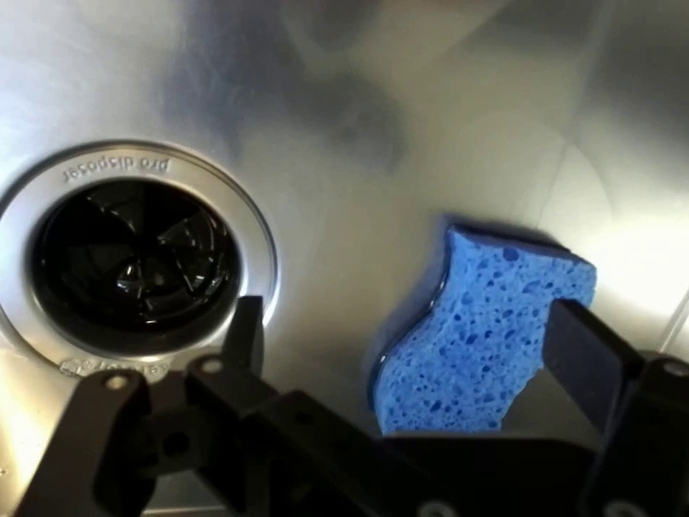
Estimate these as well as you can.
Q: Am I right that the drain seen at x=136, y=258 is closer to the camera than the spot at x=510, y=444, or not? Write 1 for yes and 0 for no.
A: 0
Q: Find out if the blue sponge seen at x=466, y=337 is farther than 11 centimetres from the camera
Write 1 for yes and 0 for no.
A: 1
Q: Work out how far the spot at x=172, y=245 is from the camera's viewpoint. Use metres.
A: ~0.251 metres
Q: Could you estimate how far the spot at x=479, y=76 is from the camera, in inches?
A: ~8.4 inches
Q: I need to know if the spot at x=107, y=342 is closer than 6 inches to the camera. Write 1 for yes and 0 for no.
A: 0
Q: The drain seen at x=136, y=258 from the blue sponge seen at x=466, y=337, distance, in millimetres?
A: ~161 millimetres
